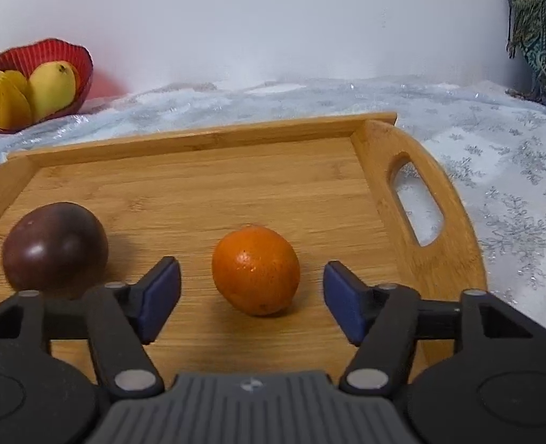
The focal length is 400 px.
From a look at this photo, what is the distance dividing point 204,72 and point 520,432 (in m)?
0.681

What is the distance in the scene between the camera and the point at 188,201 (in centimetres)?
28.2

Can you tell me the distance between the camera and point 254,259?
0.166 metres

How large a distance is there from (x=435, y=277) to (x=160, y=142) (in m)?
0.257

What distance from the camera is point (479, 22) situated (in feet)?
1.838

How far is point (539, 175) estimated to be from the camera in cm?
28.0

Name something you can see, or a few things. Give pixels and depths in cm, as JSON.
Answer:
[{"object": "orange", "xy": [256, 270], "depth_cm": 16.5}, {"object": "wooden tray", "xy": [413, 145], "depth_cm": 25.1}]

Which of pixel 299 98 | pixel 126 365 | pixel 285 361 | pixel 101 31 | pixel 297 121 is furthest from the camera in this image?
pixel 101 31

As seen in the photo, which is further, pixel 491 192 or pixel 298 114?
pixel 298 114

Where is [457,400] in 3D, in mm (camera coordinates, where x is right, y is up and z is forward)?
(29, -29, 54)

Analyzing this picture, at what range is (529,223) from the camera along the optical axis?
0.767 ft

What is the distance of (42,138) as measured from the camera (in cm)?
42.0

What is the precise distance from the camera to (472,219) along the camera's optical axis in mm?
242

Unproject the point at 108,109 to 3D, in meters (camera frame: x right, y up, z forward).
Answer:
(-0.251, 0.167, 0.550)

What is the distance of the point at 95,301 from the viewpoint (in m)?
0.089

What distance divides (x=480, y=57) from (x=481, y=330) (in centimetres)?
69.1

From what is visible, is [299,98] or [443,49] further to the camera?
[443,49]

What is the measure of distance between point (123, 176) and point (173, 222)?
9.0 cm
